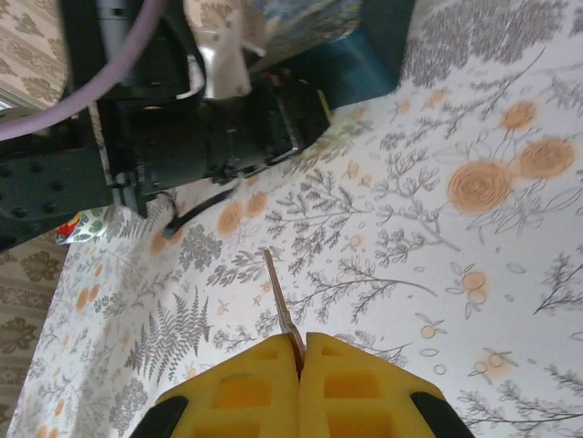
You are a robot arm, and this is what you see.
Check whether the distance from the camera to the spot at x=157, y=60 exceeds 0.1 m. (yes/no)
yes
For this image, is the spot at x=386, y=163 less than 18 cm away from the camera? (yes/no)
no
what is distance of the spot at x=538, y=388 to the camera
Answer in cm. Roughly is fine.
18
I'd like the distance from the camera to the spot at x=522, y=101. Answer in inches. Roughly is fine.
10
